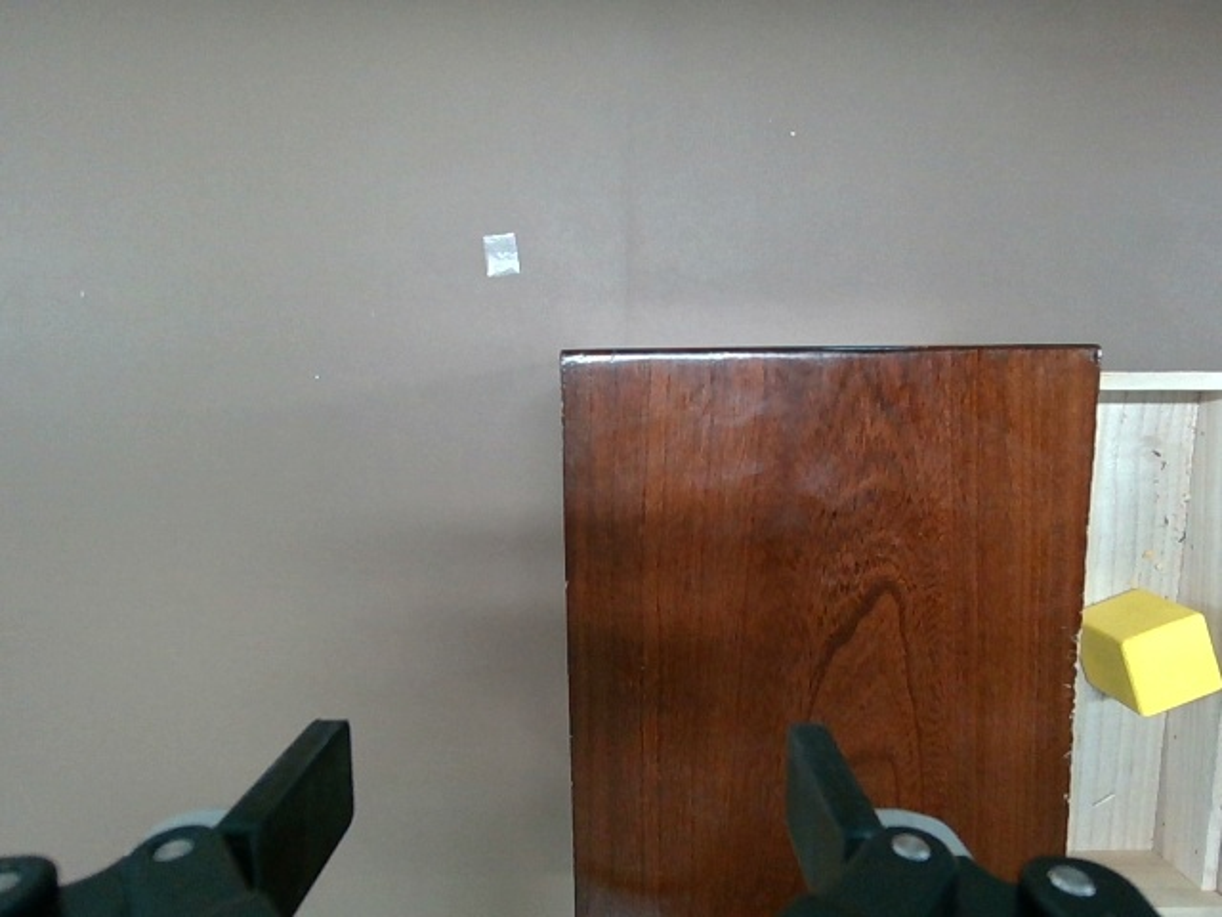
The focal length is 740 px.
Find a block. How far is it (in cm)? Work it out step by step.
Location: (1148, 648)
Endpoints: (1127, 592), (1166, 710)
Size in the image = √((1166 − 1127)² + (710 − 592)²) = 124 px
Physical size ≈ 6.9 cm
Depth = focal length × physical size / size in the image = 740 × 6.9 / 124 = 41.2 cm
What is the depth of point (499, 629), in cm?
58.5
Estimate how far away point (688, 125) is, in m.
0.536
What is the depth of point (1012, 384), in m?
0.351
